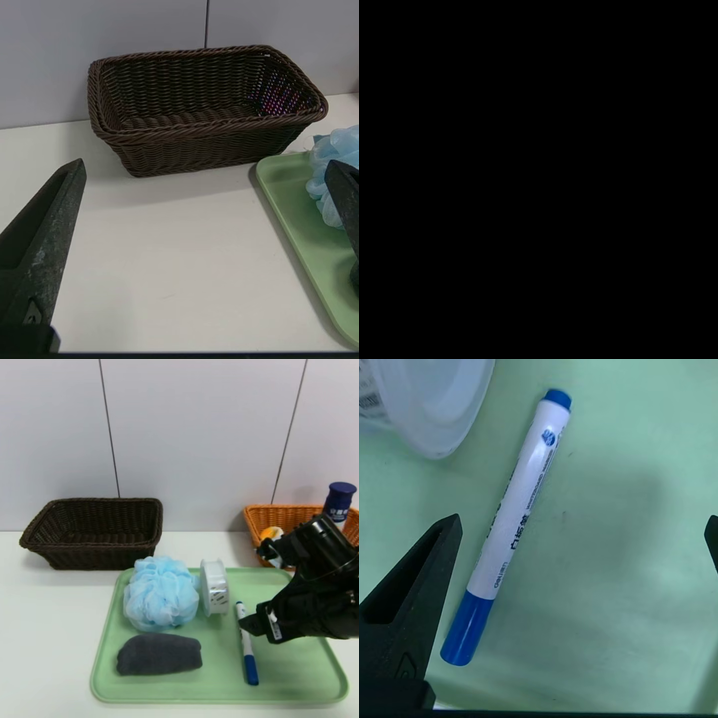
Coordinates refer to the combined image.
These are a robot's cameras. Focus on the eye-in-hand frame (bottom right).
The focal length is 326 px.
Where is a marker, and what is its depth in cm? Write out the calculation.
Pixel: (513, 518)
Endpoints: (453, 665), (561, 390)
Size in pixels = √((561 − 453)² + (665 − 390)²) = 295 px
Real size ≈ 14.6 cm
Distance = focal length × real size ÷ size in pixels = 326 × 14.6 ÷ 295 = 16.1 cm
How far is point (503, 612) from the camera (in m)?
0.18
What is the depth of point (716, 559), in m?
0.12
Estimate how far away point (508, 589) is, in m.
0.18
